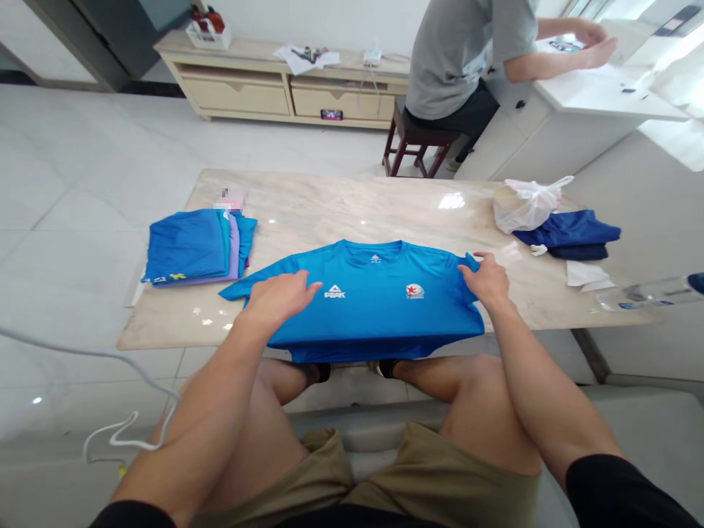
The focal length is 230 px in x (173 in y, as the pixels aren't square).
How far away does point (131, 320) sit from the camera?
0.53 metres

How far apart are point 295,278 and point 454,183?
0.77 m

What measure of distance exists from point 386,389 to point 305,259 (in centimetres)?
72.4

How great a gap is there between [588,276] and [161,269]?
1.08 m

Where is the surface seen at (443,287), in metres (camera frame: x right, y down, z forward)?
(0.244, 0.082, 0.588)

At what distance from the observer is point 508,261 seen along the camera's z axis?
632 millimetres

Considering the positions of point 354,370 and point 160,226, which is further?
point 354,370

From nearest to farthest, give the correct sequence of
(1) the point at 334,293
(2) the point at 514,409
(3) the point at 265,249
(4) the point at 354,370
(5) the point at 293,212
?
(2) the point at 514,409
(1) the point at 334,293
(3) the point at 265,249
(5) the point at 293,212
(4) the point at 354,370

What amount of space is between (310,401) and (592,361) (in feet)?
3.93

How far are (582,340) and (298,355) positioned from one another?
125.2 cm

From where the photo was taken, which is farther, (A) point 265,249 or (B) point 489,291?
(A) point 265,249

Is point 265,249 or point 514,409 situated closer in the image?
point 514,409

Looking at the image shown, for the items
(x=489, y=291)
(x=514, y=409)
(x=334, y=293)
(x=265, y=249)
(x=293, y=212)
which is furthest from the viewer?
(x=293, y=212)

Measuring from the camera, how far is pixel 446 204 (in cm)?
73.9

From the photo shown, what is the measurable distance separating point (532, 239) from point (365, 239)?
51.9 centimetres

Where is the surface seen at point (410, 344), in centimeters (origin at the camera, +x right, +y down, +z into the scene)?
(18.6, 34.1, 71.3)

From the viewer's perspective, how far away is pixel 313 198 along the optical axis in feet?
2.42

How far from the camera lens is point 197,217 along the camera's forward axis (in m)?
0.58

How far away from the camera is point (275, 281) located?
379mm

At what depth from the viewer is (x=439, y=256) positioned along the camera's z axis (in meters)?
0.63

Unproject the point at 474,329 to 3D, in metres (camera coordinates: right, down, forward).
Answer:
(0.293, 0.208, 0.526)

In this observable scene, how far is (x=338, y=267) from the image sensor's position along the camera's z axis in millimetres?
605

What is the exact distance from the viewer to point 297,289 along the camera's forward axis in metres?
0.37
